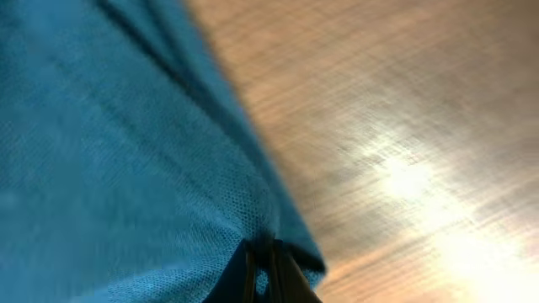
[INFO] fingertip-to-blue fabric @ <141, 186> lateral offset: Left 41 mm
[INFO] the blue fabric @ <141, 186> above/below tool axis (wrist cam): Up 23 mm
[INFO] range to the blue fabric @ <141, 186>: 90 mm
